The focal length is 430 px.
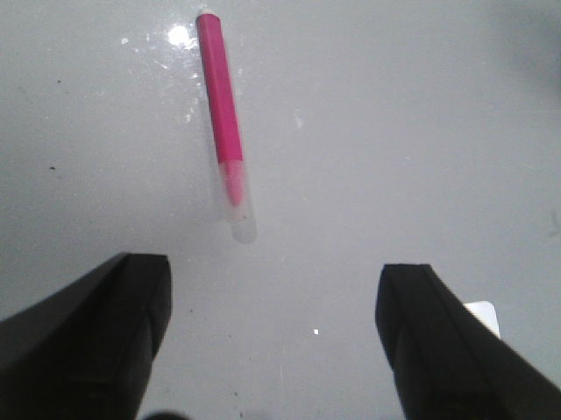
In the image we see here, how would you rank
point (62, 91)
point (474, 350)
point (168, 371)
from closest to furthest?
point (474, 350) < point (168, 371) < point (62, 91)

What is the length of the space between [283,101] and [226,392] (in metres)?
0.178

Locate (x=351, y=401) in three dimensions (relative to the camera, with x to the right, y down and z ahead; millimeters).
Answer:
(41, 122, 250)

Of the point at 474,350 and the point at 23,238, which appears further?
the point at 23,238

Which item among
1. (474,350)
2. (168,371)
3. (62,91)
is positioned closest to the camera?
(474,350)

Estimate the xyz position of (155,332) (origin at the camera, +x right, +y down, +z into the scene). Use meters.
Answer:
(-0.028, 0.032, 0.097)

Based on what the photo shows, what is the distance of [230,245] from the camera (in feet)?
0.854

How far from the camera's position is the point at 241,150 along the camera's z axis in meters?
0.269

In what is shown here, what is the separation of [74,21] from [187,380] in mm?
234

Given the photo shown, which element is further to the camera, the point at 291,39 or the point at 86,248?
the point at 291,39

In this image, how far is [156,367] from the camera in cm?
24.7

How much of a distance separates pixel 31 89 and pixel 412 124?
24.1cm

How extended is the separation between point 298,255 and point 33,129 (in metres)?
0.180

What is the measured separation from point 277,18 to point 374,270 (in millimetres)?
175

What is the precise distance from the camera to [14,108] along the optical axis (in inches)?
10.54

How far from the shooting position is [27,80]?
10.68 inches

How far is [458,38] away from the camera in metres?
0.290

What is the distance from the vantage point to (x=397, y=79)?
11.13 inches

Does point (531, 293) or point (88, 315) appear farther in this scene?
point (531, 293)

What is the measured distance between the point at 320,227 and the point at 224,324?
0.264 ft

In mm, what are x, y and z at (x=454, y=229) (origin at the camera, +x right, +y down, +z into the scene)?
(108, 24, 268)

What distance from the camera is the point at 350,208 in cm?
26.7

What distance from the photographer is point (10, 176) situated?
261mm
